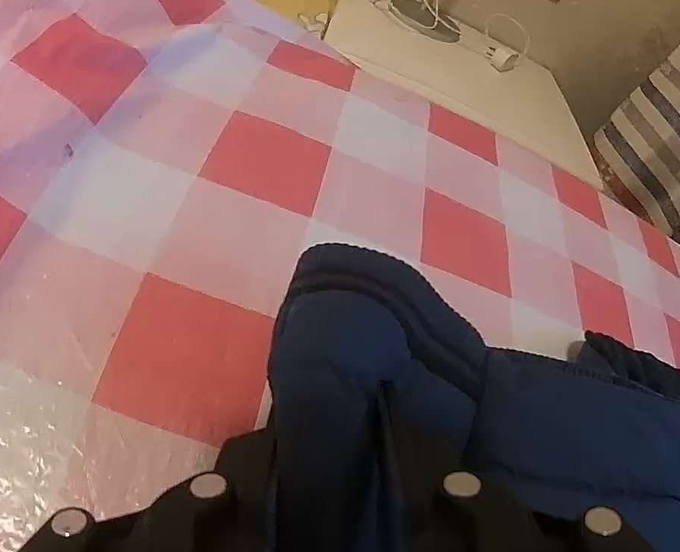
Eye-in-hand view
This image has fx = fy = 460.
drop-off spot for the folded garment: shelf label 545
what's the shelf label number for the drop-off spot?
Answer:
545
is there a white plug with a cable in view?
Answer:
yes, there's a white plug with a cable near the top.
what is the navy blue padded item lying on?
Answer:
the checkered tablecloth
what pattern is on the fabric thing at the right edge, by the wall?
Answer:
stripes
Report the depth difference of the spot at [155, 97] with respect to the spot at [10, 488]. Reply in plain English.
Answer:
The spot at [155, 97] sits 10.3 cm further back.
